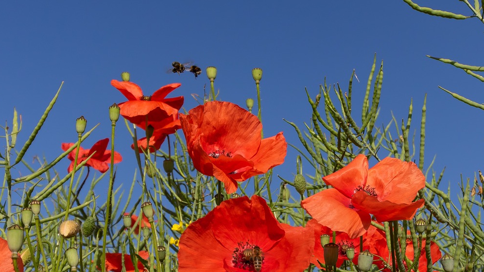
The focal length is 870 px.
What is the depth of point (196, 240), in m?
0.484
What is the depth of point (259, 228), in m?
0.498
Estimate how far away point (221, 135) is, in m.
0.587
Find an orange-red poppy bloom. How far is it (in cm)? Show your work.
Location: (244, 247)
Opposite edges: (180, 244), (312, 252)
Size in the image = √((312 − 180)² + (252 − 244)²) = 132 px
True size ≈ 7.4 cm
Distance from the camera = focal length × true size / size in the image = 870 × 7.4 / 132 = 48.8 cm
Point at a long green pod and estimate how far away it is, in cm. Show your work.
Location: (37, 127)
Opposite edges: (13, 165), (63, 82)
Size in the image = √((63 − 13)² + (165 − 82)²) = 97 px
True size ≈ 6.0 cm
Distance from the camera = focal length × true size / size in the image = 870 × 6.0 / 97 = 53.8 cm
